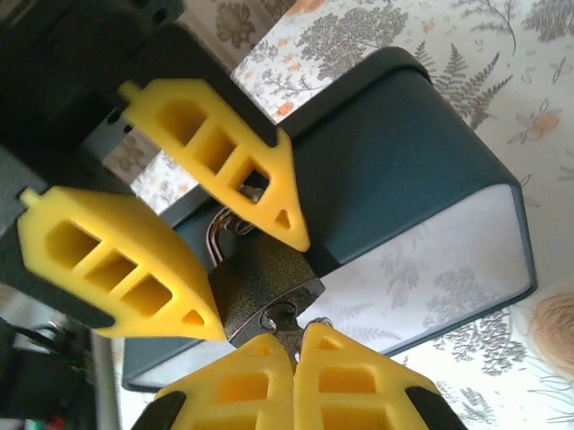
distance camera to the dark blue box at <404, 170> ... 0.110m.
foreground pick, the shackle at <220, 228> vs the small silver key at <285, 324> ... The small silver key.
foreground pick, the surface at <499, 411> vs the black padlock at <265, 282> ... The black padlock at <265, 282>.
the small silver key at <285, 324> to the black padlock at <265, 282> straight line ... 0.014m.
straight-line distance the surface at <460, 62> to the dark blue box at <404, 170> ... 0.225m.
